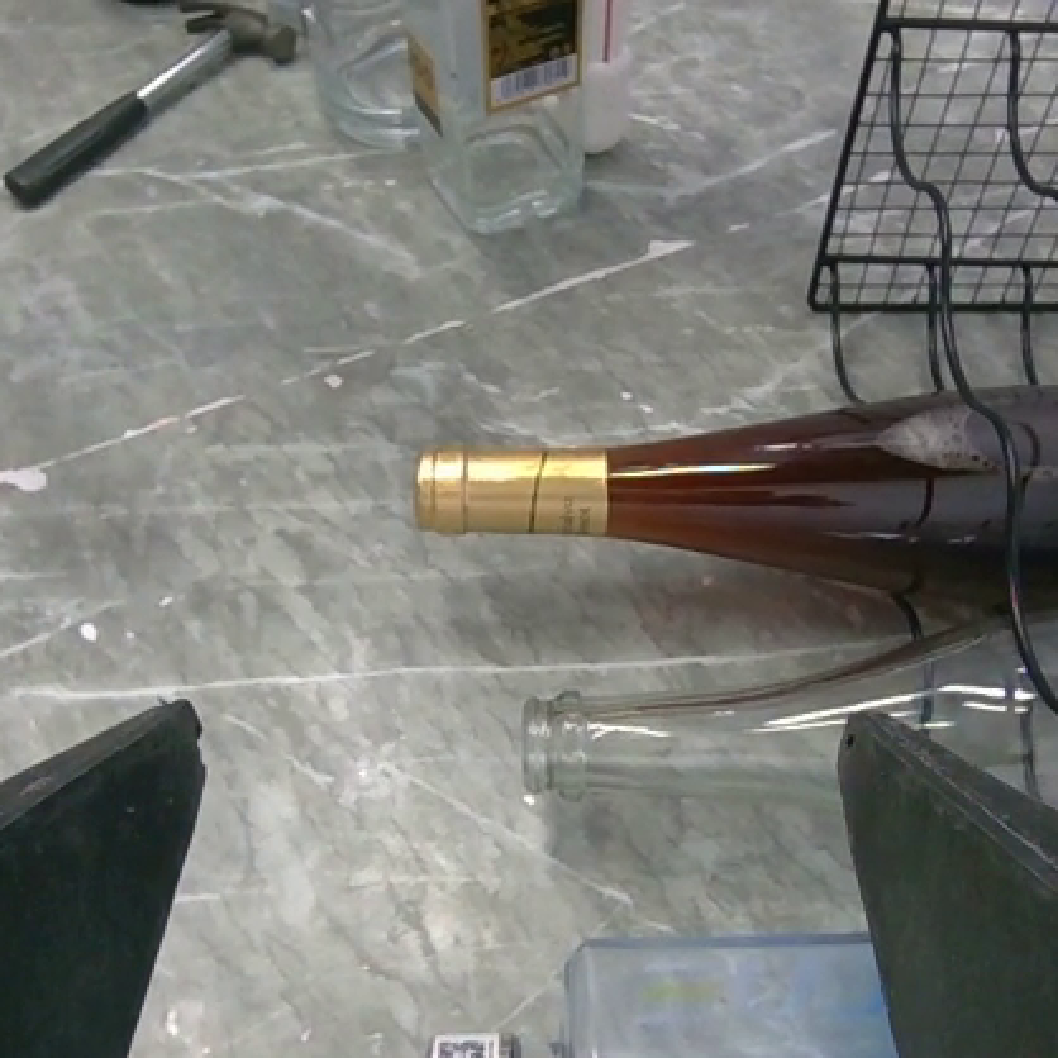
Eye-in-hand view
[INFO] the gold foil cap at (x=487, y=492) camera distance: 0.355 m
[INFO] the wine bottle at (x=854, y=494) camera distance: 0.346 m
[INFO] the gold foil cap at (x=487, y=492) overall length: 0.061 m
[INFO] the gold foil cap at (x=487, y=492) aperture needed: 0.026 m
